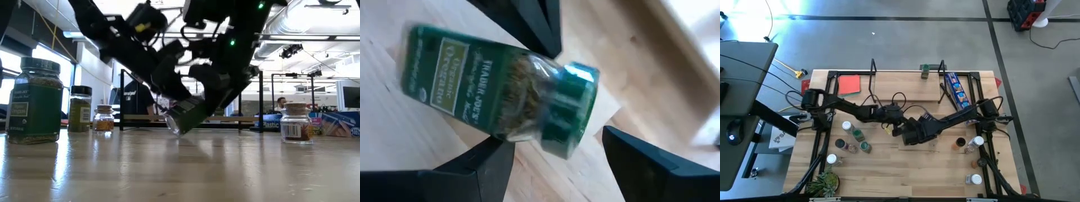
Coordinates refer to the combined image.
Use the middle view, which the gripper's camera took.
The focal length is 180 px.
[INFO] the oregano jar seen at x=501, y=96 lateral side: Left.
